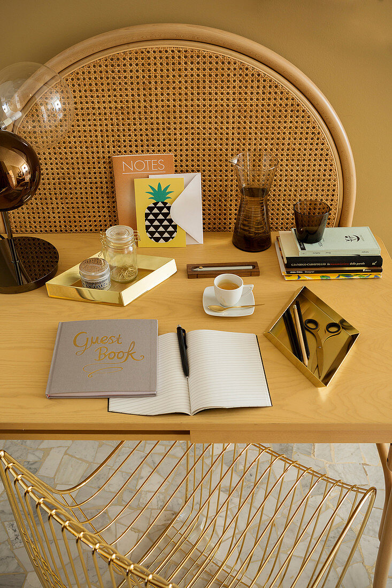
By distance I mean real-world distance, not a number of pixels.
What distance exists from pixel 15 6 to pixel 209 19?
462 mm

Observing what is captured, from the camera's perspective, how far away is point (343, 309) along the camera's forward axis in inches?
39.4

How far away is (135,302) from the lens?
1037 millimetres

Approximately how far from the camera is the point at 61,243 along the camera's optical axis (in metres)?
1.25

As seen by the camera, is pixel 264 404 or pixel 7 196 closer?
pixel 264 404

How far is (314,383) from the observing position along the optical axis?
2.75 feet

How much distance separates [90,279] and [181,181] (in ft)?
1.17

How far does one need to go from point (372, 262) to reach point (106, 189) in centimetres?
71

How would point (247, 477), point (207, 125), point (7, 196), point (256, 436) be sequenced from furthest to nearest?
point (247, 477)
point (207, 125)
point (7, 196)
point (256, 436)

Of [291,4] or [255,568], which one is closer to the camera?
[291,4]

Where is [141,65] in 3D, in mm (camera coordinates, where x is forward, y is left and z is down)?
(1104, 130, -551)

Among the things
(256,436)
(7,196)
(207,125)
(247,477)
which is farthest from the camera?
(247,477)

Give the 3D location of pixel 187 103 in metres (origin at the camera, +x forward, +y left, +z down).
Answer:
(1.14, 0.02, -0.48)

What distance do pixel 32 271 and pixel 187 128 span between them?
0.53 meters

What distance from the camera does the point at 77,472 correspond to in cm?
153

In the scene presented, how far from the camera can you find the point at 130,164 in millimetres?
1188

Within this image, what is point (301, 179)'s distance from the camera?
1.23 metres

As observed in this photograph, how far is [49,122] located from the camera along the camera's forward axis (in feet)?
3.62

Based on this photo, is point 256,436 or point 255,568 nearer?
point 256,436

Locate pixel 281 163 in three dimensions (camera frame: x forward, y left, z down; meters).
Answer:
(1.21, -0.22, -0.35)

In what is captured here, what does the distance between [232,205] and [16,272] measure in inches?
23.2

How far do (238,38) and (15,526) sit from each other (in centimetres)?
150

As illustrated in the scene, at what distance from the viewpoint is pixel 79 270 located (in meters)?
1.04
